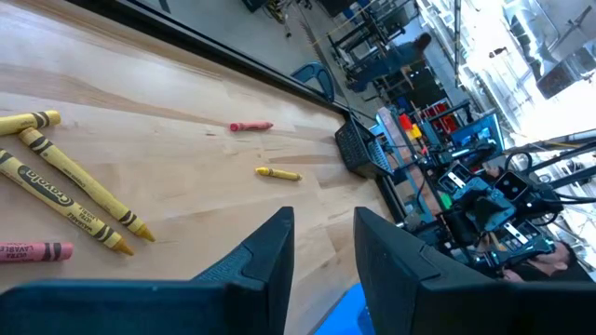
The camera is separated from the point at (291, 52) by 406.1 centimetres.
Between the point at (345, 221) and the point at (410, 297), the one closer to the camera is the point at (410, 297).
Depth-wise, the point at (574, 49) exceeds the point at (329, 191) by 276.4 centimetres.
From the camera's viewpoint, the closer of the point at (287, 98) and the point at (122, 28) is the point at (122, 28).
